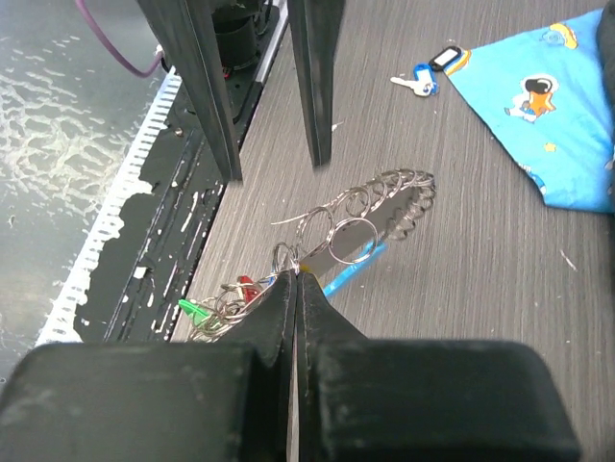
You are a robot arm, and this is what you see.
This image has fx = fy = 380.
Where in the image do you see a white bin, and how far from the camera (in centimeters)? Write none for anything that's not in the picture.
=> none
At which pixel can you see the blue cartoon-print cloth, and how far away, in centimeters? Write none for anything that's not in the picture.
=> <539, 106>, 44.7 centimeters
